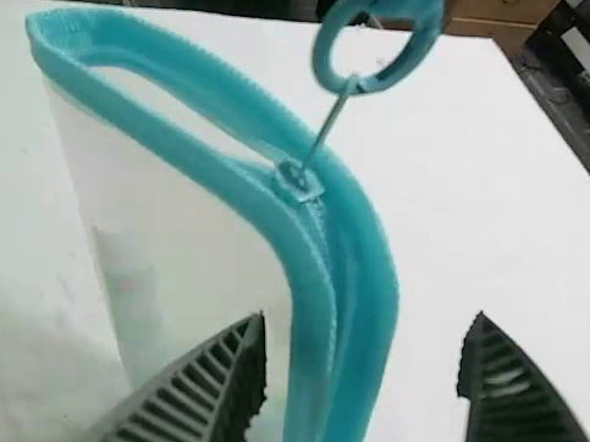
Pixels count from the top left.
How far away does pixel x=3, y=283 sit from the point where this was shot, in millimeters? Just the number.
296
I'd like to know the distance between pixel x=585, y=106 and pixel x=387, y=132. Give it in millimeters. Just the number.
1452
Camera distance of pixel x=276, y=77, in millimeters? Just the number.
482
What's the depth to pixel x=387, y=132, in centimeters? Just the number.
50.3
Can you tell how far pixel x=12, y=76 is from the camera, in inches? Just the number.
14.6
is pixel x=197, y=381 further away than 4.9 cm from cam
yes
